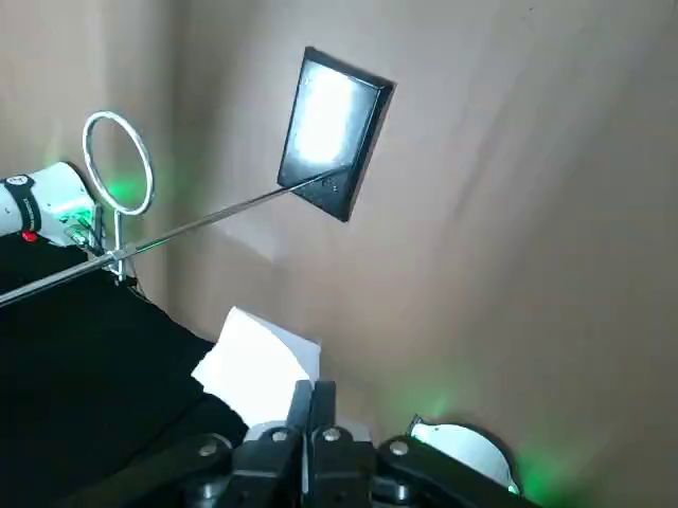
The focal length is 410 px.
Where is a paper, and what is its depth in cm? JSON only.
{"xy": [252, 369], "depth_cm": 18.2}
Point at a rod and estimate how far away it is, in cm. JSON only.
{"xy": [135, 248], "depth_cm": 36.8}
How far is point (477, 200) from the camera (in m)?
0.51
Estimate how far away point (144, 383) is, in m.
0.88
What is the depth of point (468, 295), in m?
0.57
